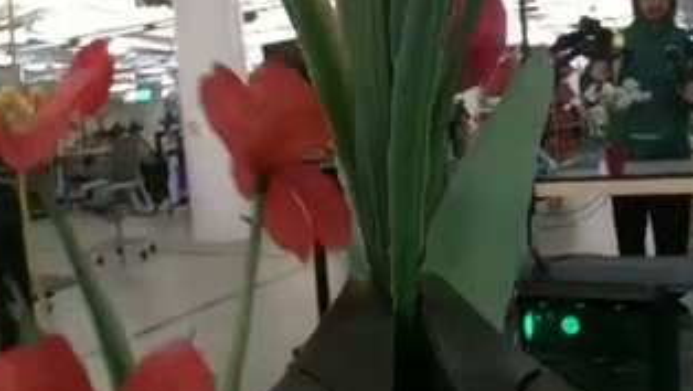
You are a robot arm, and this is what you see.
Which is closer to the camera if you compare the spot at (601, 177) and the spot at (279, 358)?
=> The spot at (601, 177).
Which is nearer to the camera, would you say: the spot at (80, 188) or the spot at (526, 316)?
=> The spot at (526, 316).
From this vantage point, how far off is the spot at (131, 144) in cm? Round it. Write numbers in words.
=> Five hundred thirty-nine centimetres.
How far is the spot at (605, 297) from me, looking through this camera in cm? Round it. Write numbers in words.
=> Two hundred thirty-two centimetres.
How far does the spot at (18, 332) lie from the point of view of this shot in cm? Round it. Write numbers in words.
=> Two hundred forty-four centimetres.
What distance is there between the spot at (131, 144) and the spot at (279, 358) in cm? Round it. Write numbers in words.
=> Two hundred eighty-one centimetres.
How far is the spot at (18, 332) located from the spot at (605, 297) in cm? Round it. Write numbers in words.
=> One hundred ninety-eight centimetres.
